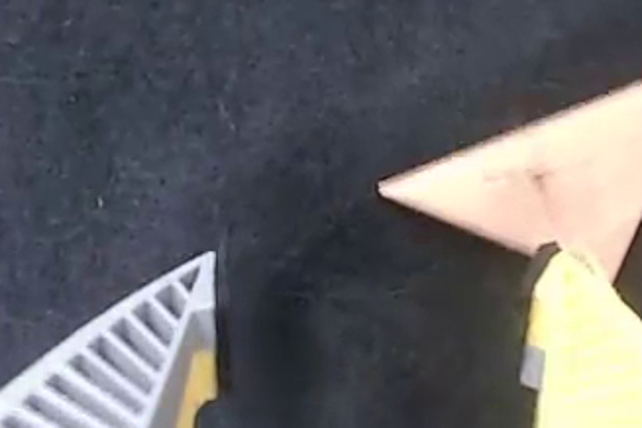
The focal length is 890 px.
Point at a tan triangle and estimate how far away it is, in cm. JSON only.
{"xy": [572, 177], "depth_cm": 12.5}
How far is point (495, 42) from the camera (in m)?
0.129
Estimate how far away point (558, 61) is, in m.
0.129
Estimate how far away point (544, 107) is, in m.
0.129
